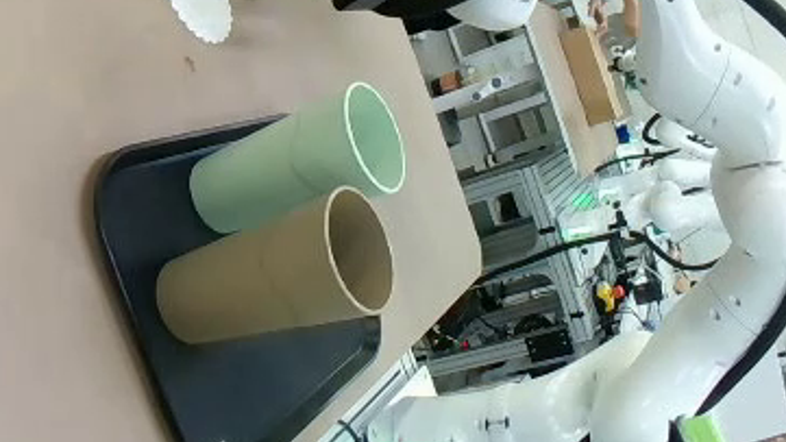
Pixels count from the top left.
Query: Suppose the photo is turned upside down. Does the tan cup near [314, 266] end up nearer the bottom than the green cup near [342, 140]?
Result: no
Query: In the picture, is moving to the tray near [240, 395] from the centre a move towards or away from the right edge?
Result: away from
